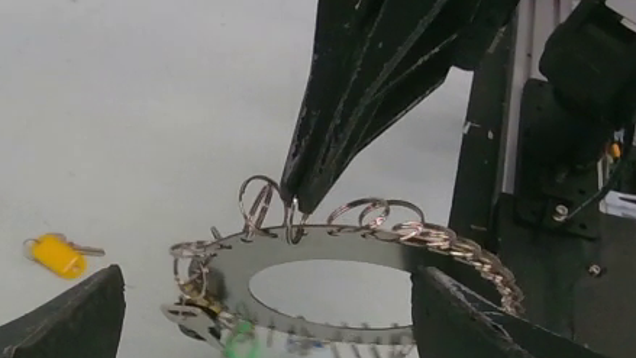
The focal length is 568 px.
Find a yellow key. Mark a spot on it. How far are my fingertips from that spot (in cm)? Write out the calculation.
Where the fingertips would meet: at (264, 280), depth ≈ 14.9 cm
Yellow key: at (57, 255), depth ≈ 43.1 cm
Ahead = object depth - fingertip depth = 43.1 - 14.9 = 28.2 cm
Right of the fingertips ≈ -16.2 cm
Down from the fingertips ≈ 1.5 cm
Straight-line distance = sqrt(ahead^2 + right^2 + down^2) = sqrt(28.2^2 + (-16.2)^2 + 1.5^2) = 32.6 cm
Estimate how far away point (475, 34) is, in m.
0.197
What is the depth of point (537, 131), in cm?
51.8
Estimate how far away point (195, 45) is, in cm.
62.1
